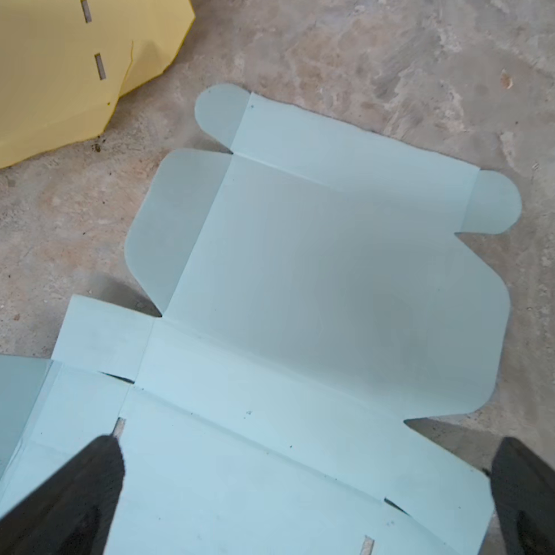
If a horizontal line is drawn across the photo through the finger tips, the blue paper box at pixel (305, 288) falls above it.
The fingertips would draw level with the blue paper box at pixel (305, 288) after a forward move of 12.6 centimeters.
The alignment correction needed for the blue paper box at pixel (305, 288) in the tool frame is 0.6 centimeters right and 3.6 centimeters down.
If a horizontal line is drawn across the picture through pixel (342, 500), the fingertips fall above it.
